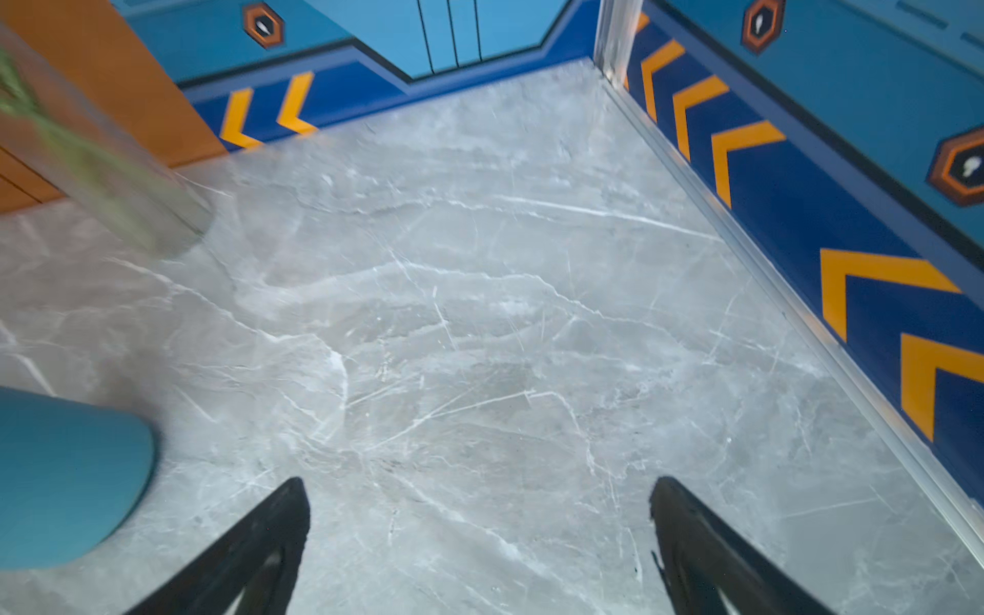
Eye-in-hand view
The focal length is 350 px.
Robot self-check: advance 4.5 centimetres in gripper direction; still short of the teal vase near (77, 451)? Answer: yes
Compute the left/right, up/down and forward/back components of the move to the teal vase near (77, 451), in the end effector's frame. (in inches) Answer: left: 10.5, then down: 4.1, then forward: 4.1
